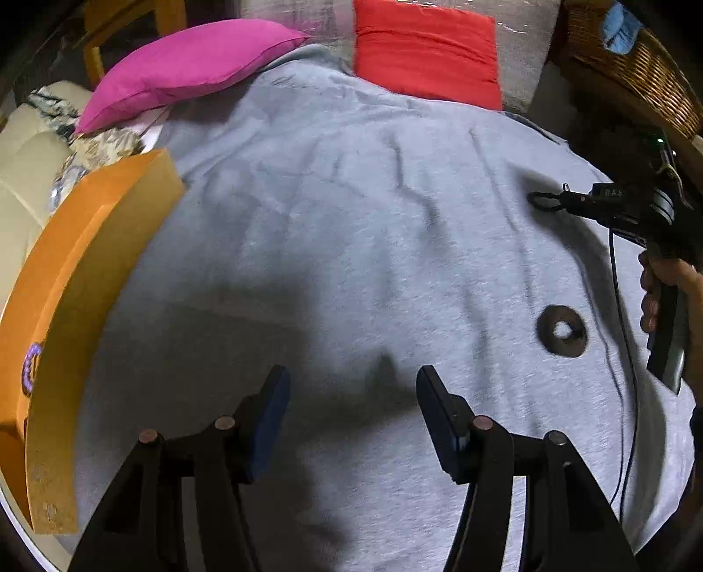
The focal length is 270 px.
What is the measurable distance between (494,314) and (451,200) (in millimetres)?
116

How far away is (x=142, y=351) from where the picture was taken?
0.476ft

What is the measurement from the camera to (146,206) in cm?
17.2

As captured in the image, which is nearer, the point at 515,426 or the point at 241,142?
the point at 515,426

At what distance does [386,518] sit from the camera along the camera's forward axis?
10.7 cm

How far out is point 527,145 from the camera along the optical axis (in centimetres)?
33.5

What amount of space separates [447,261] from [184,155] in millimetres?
365

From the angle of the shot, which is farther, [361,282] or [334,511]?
[361,282]

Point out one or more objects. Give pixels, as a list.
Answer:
- wicker basket [637,66]
- open orange box [88,264]
- pink cushion [189,66]
- thin cable [628,352]
- red cushion [426,53]

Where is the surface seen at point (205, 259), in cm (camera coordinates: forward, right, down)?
(18.7, -11.4, -3.3)

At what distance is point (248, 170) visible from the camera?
0.249 m

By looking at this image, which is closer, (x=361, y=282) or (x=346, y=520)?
(x=346, y=520)

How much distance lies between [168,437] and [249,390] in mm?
64

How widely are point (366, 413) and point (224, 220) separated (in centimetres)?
19.0

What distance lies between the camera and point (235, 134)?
1.014 feet

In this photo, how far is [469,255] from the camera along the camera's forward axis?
18.8 cm

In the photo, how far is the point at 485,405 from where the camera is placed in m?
0.135

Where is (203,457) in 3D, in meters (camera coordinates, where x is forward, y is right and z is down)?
(0.059, -0.042, 0.044)
